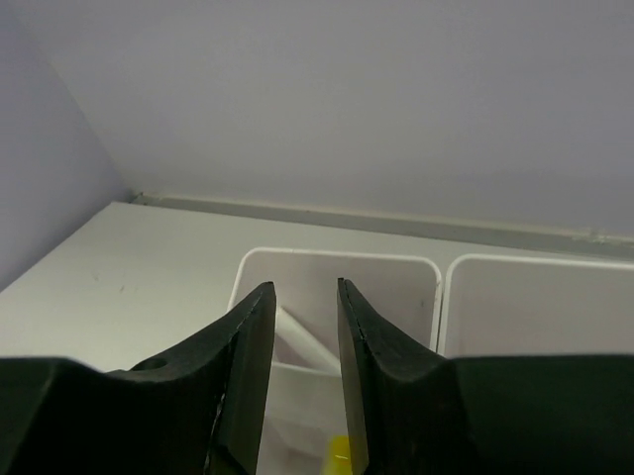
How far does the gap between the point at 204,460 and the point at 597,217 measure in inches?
14.30

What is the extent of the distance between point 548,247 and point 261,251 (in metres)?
0.27

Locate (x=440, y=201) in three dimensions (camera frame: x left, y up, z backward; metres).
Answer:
(-0.119, 0.038, -0.382)

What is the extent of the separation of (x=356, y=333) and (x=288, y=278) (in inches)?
4.17

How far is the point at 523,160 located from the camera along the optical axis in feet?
1.05

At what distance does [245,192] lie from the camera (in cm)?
50.5

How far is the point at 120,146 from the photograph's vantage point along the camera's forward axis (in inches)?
22.15

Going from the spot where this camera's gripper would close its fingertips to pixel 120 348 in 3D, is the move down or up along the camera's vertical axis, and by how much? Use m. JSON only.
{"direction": "down", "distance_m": 0.079}

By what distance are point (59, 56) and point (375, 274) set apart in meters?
0.53

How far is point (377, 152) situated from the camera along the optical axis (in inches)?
14.84

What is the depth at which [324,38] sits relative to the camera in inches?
12.76

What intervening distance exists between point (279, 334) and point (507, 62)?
24.6cm

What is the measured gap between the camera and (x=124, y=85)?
0.47 meters

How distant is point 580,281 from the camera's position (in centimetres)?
14.3

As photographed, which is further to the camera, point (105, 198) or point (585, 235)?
point (105, 198)

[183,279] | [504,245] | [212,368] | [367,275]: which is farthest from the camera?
[183,279]

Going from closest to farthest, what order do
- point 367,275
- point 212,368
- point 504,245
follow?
point 212,368 < point 367,275 < point 504,245

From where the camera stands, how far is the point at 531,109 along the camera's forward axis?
290 millimetres

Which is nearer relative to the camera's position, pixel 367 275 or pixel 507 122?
pixel 367 275

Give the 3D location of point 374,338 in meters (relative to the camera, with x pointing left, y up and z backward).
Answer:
(-0.013, -0.023, -0.090)

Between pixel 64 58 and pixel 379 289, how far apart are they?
0.53 meters

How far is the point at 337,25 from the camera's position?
0.31 meters

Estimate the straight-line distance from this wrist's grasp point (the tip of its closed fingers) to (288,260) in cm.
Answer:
4.2

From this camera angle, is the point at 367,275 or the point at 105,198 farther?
the point at 105,198

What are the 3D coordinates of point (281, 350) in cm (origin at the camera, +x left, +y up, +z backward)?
(2.1, -6.2, -22.0)

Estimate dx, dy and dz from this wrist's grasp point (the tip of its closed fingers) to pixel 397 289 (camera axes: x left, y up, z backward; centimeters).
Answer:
(-4.1, -0.3, -2.7)

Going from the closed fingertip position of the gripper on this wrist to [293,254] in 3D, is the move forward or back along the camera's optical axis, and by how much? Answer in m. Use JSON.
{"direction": "forward", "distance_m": 0.037}
